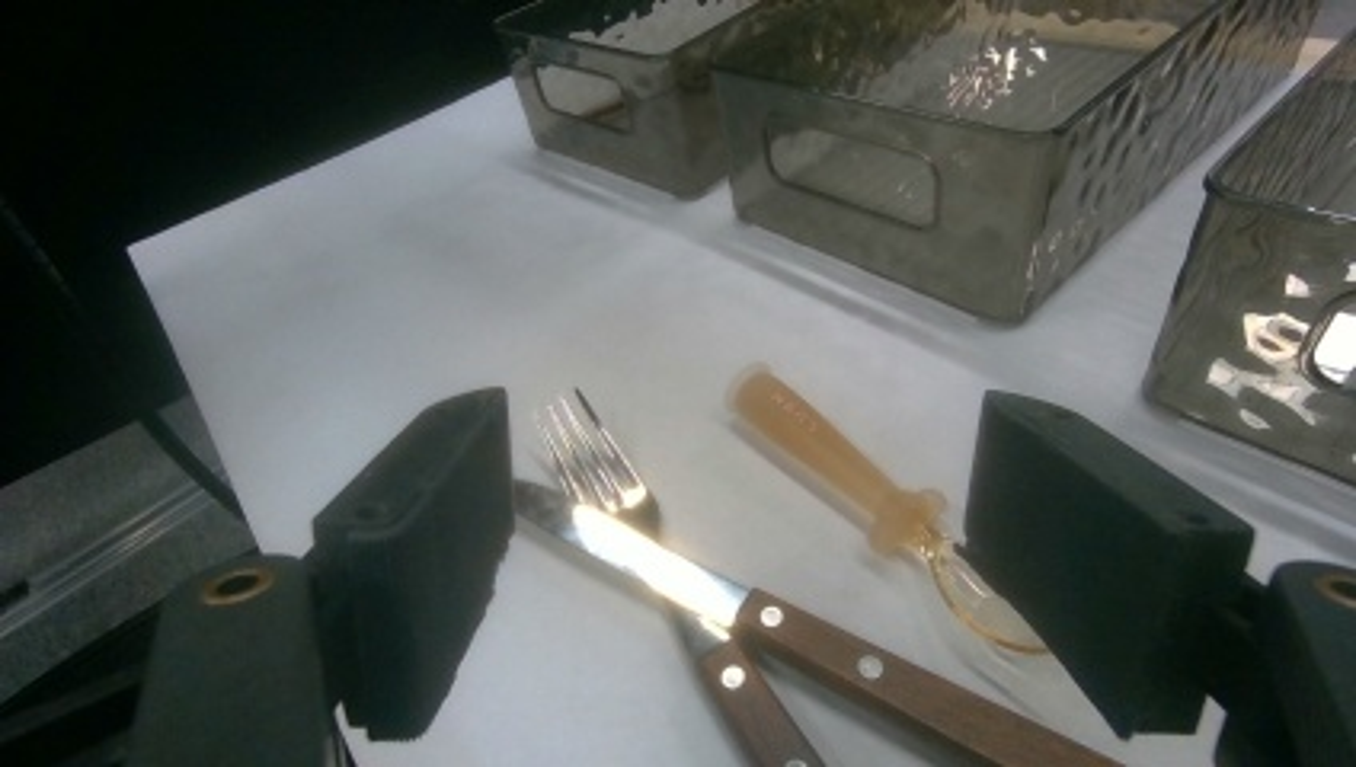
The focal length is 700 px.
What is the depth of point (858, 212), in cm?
27.7
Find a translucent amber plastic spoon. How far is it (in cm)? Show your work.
Location: (900, 512)
Opposite edges: (871, 541), (914, 489)
Apparent size = sqrt((914 - 871)^2 + (541 - 489)^2) = 67 px
Actual size: about 2.0 cm
Distance = focal length * actual size / apparent size = 700 * 2.0 / 67 = 20.9 cm
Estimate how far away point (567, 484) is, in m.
0.245
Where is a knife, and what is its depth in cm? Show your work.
Location: (868, 675)
Opposite edges: (793, 667), (817, 618)
Apparent size = sqrt((817 - 793)^2 + (667 - 618)^2) = 55 px
Actual size: about 1.4 cm
Distance = focal length * actual size / apparent size = 700 * 1.4 / 55 = 17.8 cm
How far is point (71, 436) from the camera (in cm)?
127.9
